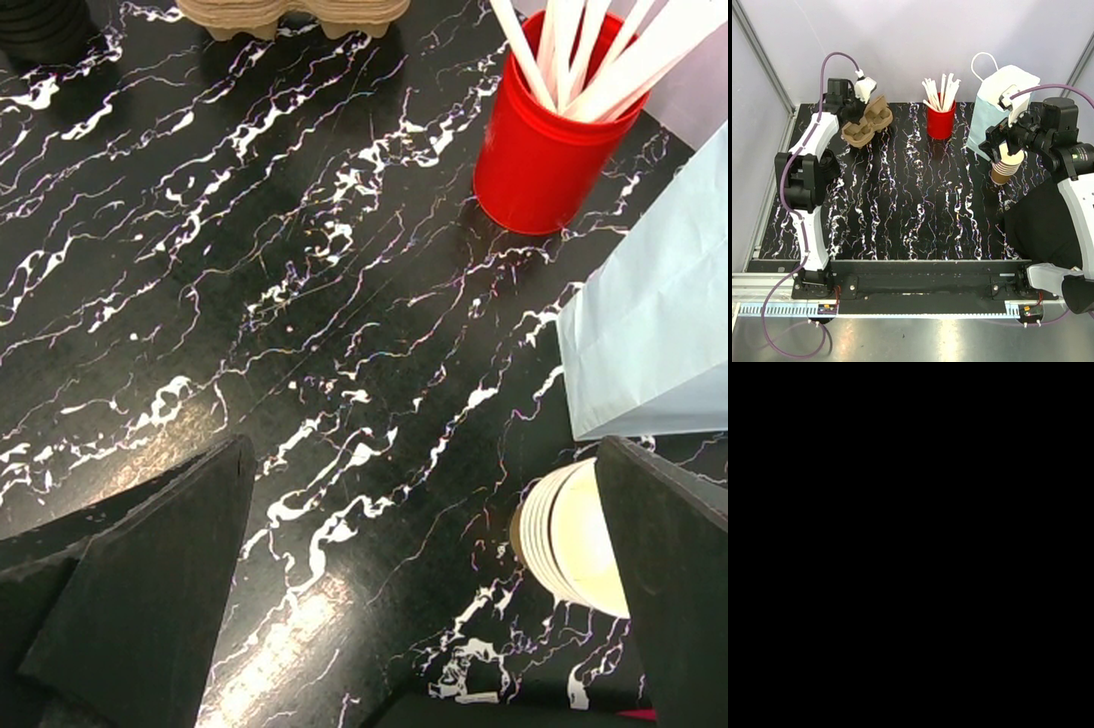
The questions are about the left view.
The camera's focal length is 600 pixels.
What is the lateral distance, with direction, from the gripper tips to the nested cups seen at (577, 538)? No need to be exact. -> right: 8 cm
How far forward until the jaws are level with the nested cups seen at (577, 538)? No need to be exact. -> 6 cm
